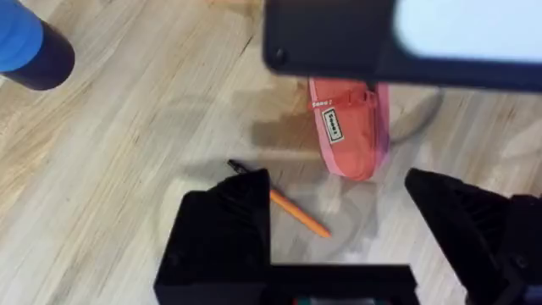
By my estimate, pixel (400,174) is 15 inches from the camera.
When pixel (157,97) and the blue cylinder seen at (24,47) are compared by camera distance, the farther is pixel (157,97).
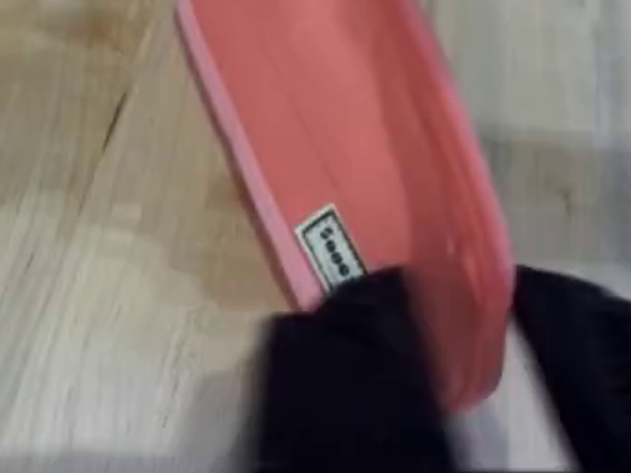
By my estimate, pixel (55,262) is 10 inches from the camera.
When pixel (64,342) and pixel (515,150) are compared by camera distance, the farther is pixel (515,150).
